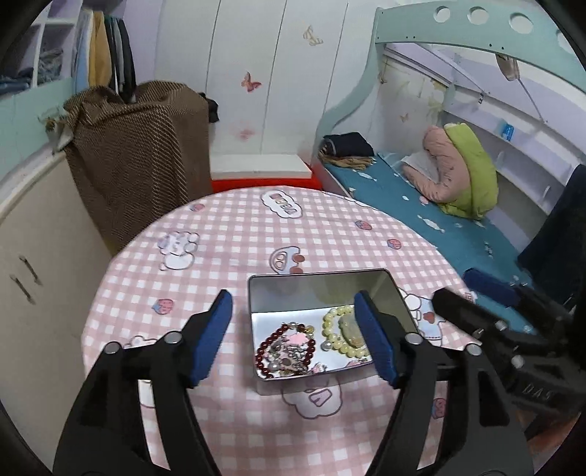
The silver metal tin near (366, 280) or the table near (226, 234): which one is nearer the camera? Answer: silver metal tin
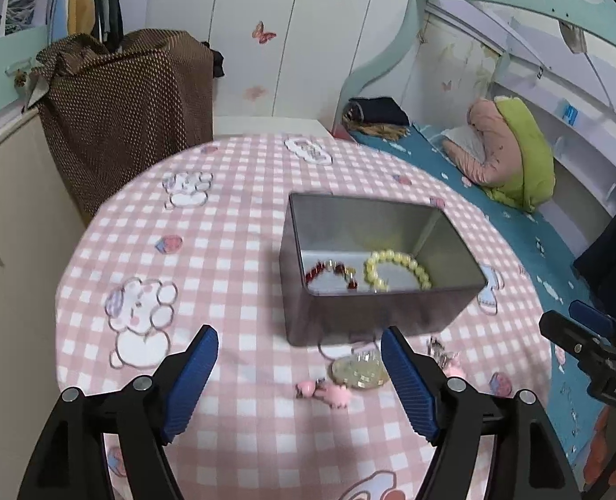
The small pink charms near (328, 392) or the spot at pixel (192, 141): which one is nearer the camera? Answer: small pink charms near (328, 392)
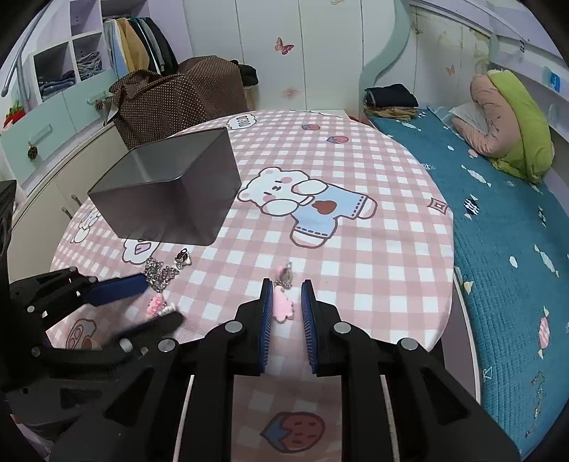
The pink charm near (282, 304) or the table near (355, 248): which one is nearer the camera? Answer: pink charm
